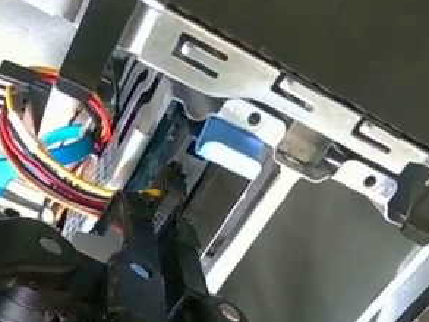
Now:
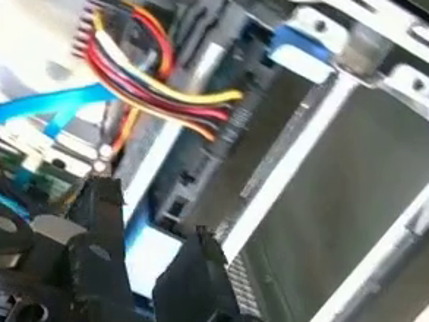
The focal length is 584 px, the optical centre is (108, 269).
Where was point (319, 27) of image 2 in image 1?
[253, 119]
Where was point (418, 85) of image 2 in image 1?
[368, 181]
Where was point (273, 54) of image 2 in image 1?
[200, 148]
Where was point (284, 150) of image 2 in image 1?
[222, 245]
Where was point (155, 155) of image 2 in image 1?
hidden
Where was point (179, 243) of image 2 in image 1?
out of view
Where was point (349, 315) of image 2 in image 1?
out of view
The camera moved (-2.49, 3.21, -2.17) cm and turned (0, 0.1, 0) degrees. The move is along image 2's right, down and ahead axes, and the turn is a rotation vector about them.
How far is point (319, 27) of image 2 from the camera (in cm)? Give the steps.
Same point in image 1: (253, 119)
Lens distortion: small
With the camera's turn undone = (253, 119) rotated by (0, -0.1, 0) degrees = (252, 119)
Parallax in y = 119 - 27 = 92 px
Pixels from centre = 119 - 269 = -150 px
Depth = (focal length · move down - pixels from centre · move ahead) / parallax = (584 · 3.21 - (-150) · (-2.17)) / 92 = (1874.64 - 325.5) / 92 = 1549.14 / 92 = 16.8 cm
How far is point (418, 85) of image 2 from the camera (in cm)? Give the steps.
Same point in image 1: (368, 181)
Lens distortion: small
With the camera's turn undone = (368, 181) rotated by (0, -0.1, 0) degrees = (367, 181)
Parallax in y = 181 - 85 = 96 px
Pixels from centre = 181 - 269 = -88 px
Depth = (focal length · move down - pixels from centre · move ahead) / parallax = (584 · 3.21 - (-88) · (-2.17)) / 96 = (1874.64 - 190.96) / 96 = 1683.68 / 96 = 17.5 cm
